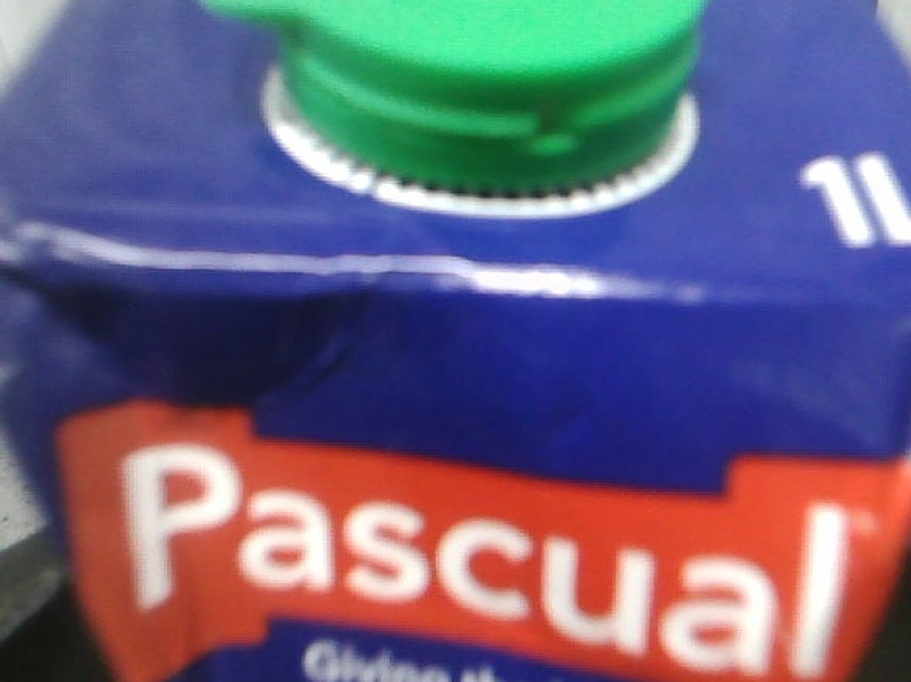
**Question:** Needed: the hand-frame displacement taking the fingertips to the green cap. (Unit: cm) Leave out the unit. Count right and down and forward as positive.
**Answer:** 0.0, -6.8, -3.6

